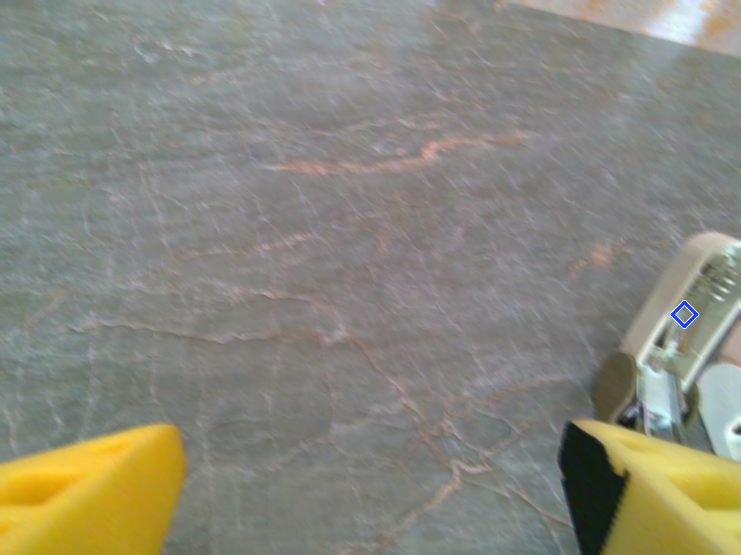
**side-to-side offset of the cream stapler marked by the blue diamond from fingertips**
Right: 11.8 centimeters.

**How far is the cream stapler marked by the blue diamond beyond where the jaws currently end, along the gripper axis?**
8.1 centimeters.

